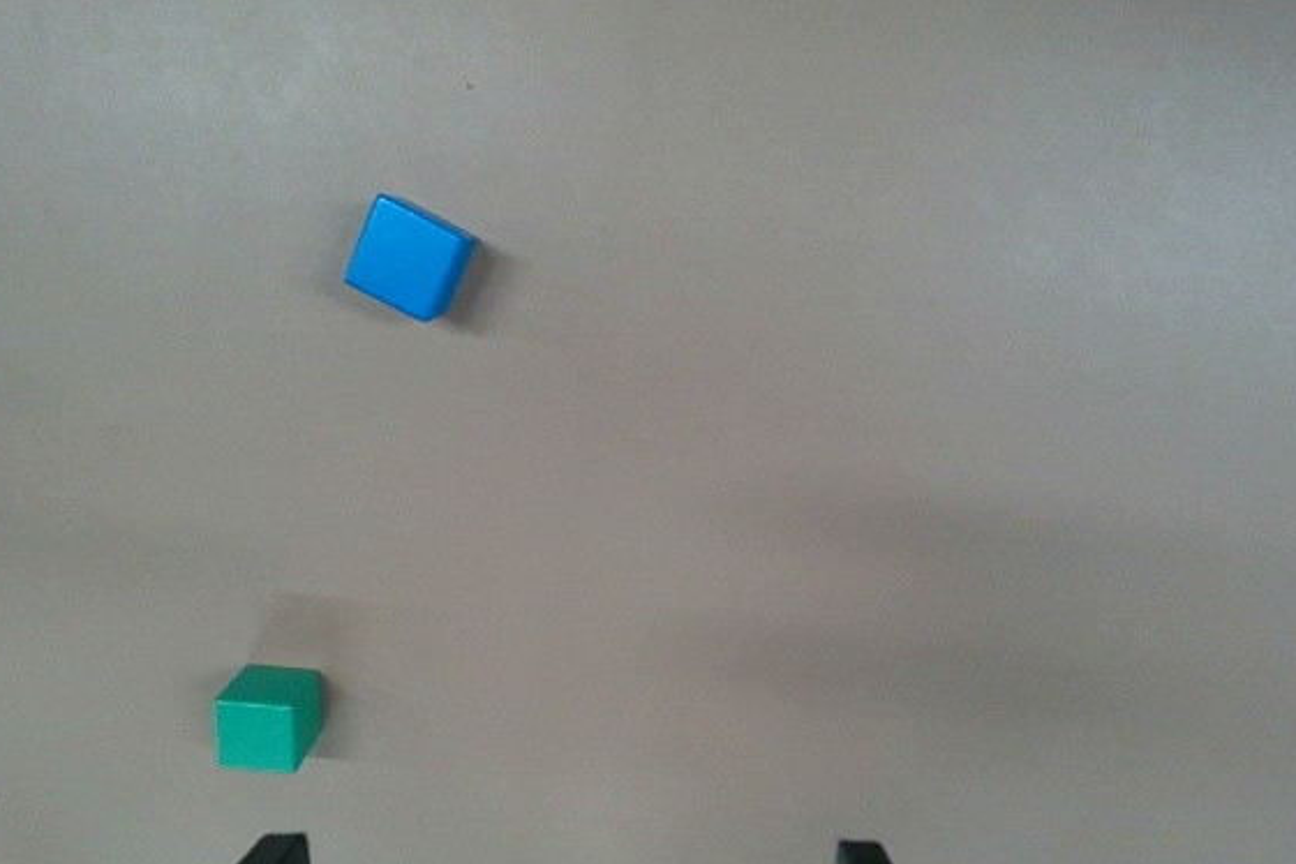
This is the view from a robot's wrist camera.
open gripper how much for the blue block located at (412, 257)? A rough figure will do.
0.05 m.

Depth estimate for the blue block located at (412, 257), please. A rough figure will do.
0.47 m.

